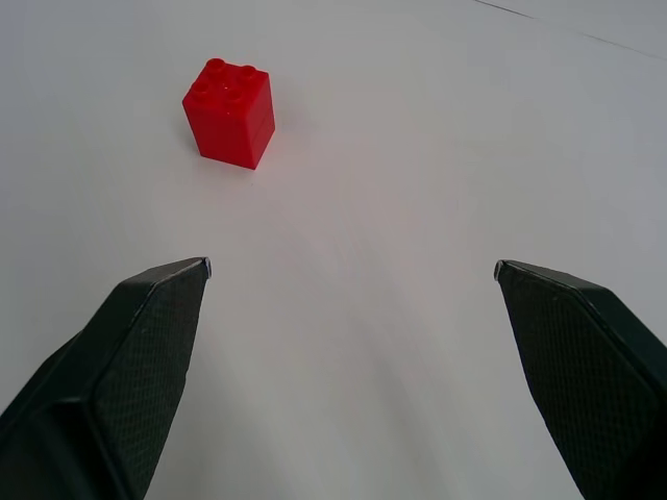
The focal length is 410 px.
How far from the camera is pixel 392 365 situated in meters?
0.16

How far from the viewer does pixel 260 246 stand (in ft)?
0.61

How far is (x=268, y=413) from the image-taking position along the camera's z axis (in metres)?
0.14

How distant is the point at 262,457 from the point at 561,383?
0.09 metres

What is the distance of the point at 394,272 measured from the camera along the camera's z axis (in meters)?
0.18

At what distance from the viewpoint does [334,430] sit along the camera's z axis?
0.472 ft

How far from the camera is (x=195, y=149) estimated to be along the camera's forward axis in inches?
8.54

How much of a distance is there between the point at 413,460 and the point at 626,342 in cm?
9.5

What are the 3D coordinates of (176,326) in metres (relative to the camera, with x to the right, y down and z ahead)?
(-0.029, 0.015, 0.080)

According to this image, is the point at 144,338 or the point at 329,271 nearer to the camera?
the point at 144,338

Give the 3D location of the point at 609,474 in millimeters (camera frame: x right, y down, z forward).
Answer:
(43, 34, 62)

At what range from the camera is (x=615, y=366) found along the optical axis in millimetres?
61

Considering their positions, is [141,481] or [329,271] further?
[329,271]

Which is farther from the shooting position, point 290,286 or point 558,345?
point 290,286

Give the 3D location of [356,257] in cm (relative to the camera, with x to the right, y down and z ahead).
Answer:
(1.3, 0.4, 18.4)

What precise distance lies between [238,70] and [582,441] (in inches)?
7.41

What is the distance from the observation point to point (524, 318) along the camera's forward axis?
0.09m

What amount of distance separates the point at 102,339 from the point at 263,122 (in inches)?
6.36

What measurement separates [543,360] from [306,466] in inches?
3.52

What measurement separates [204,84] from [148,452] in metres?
0.16

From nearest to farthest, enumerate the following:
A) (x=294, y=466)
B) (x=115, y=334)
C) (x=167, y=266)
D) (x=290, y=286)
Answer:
(x=115, y=334)
(x=167, y=266)
(x=294, y=466)
(x=290, y=286)

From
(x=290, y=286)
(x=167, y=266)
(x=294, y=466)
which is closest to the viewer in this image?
(x=167, y=266)

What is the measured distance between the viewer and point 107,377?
5.6 centimetres
